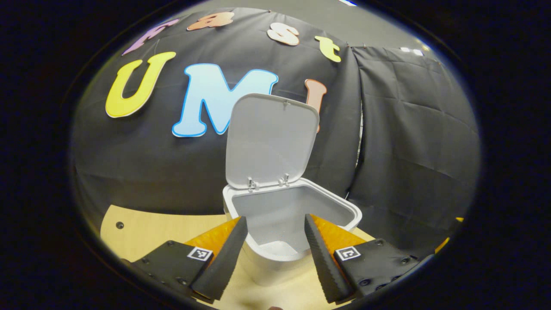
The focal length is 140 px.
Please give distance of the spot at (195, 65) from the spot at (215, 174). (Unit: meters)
It comes to 0.492 meters.
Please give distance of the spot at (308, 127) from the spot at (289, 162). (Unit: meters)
It comes to 0.100 meters.
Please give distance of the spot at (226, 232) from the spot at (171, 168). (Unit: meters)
It comes to 0.446 meters.
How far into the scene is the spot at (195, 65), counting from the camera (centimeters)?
I'd estimate 33.2 centimeters.
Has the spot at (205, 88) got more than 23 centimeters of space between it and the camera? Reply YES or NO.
YES
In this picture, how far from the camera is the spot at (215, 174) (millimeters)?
The camera is 495 millimeters from the spot at (215, 174).
